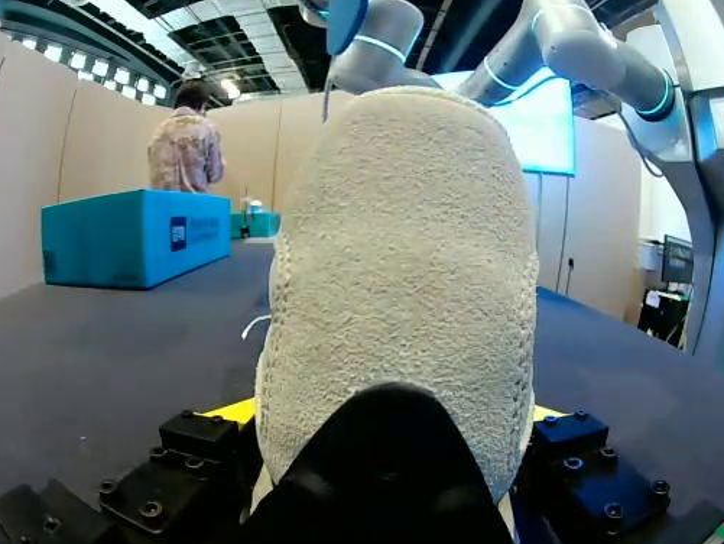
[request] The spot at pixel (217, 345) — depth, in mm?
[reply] The depth is 221 millimetres.
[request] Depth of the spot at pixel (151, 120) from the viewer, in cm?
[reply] That's 189.3 centimetres.
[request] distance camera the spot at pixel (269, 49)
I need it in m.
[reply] The spot at pixel (269, 49) sits about 3.560 metres away.
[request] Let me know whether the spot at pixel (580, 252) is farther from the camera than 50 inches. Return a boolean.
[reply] True
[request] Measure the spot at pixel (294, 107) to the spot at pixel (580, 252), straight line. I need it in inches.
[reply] They're about 102.9 inches apart.
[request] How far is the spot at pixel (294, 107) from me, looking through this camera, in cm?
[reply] Estimated at 220.1 centimetres.
